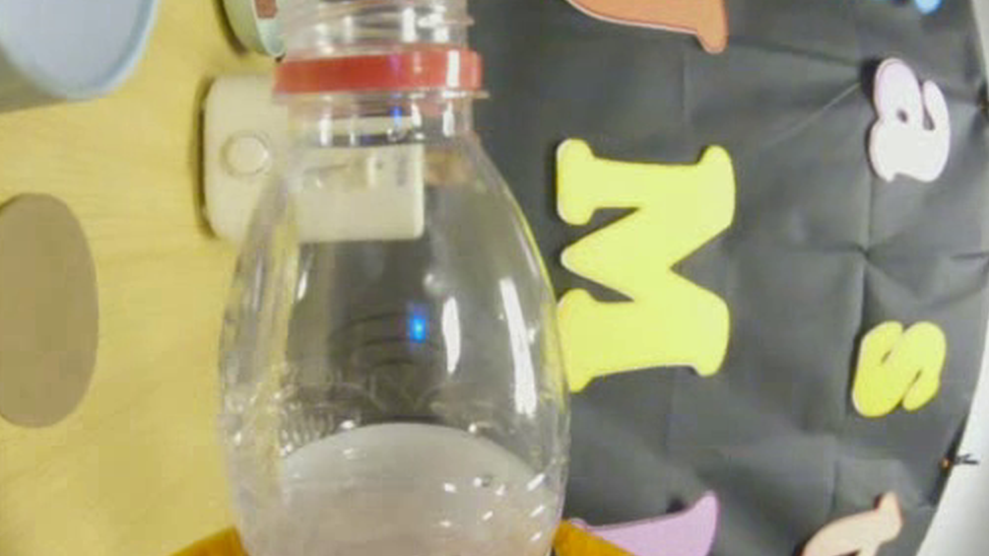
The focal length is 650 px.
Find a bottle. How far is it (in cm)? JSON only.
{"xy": [393, 359], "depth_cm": 9.0}
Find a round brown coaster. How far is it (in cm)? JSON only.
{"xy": [30, 310], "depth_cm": 25.1}
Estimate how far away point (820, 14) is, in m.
0.830
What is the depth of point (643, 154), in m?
0.794
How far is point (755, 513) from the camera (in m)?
0.880
